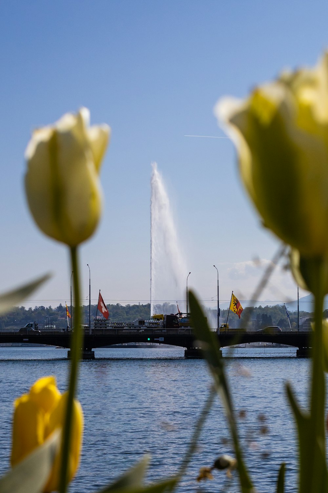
1. I need the width of the yellow tulip at (66, 177).
It measures about 3.7 centimetres.
2. What's the distance to the yellow tulip at (66, 177) from the camera position?
49.6 centimetres or so.
